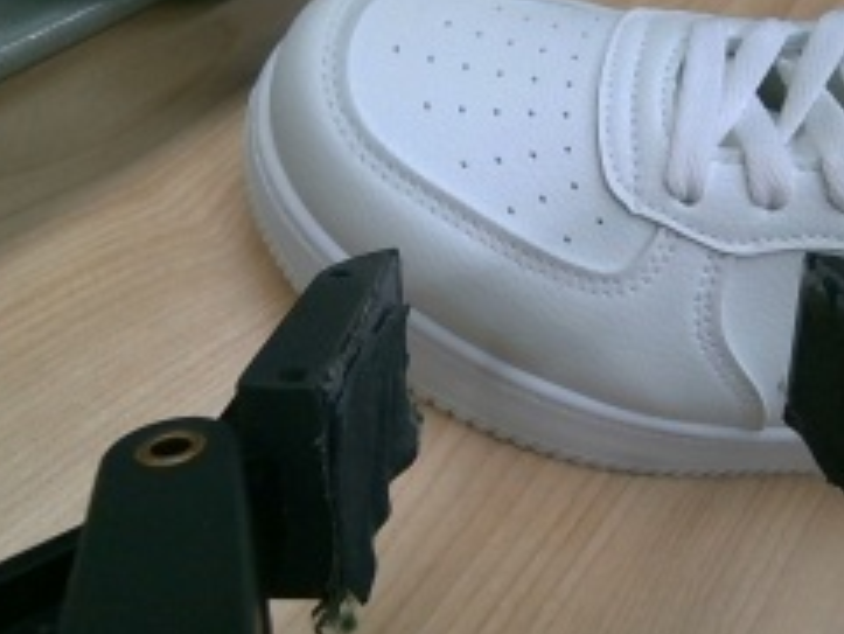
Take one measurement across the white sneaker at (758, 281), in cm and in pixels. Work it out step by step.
Physical size ≈ 10.5 cm
Edge pixels: (757, 24), (759, 472)
Size in pixels = √((759 − 757)² + (472 − 24)²) = 448 px
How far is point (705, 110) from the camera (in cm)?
15.8
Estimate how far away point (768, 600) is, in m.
0.19
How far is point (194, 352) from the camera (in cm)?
17.4
